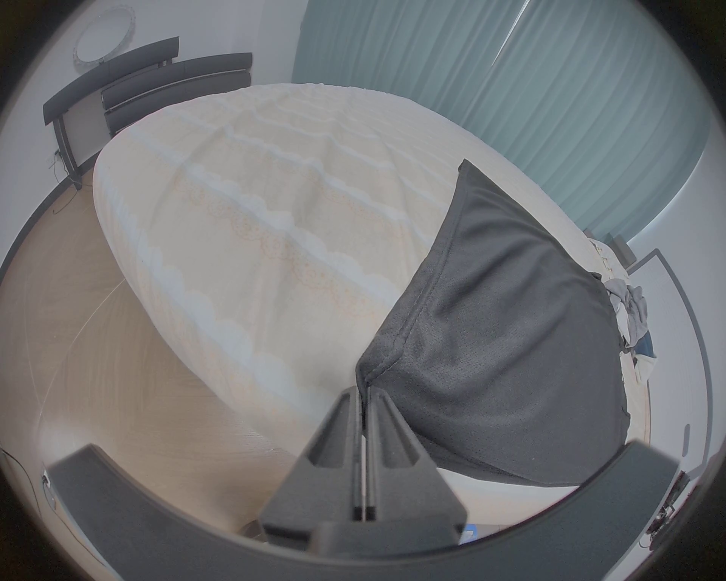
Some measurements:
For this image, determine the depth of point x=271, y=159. Around 158 mm.
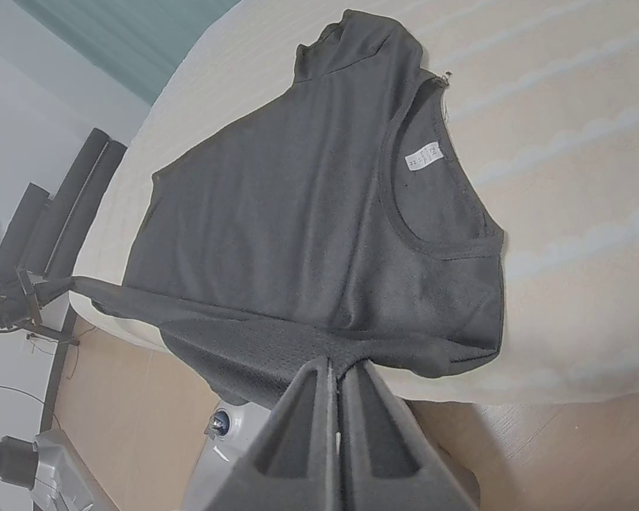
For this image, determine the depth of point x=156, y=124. Around 936 mm.
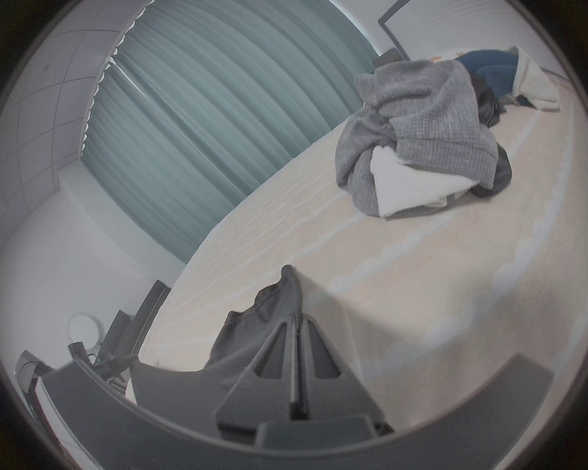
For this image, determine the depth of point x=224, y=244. Around 616 mm.
